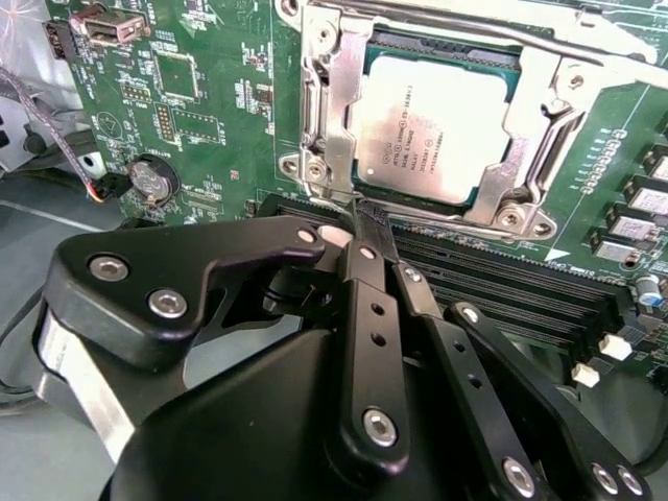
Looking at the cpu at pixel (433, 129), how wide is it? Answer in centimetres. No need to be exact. ~5 centimeters
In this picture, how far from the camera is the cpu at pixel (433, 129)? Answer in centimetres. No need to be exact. ~12 centimeters
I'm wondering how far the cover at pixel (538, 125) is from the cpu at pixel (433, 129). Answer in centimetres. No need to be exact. ~3 centimeters
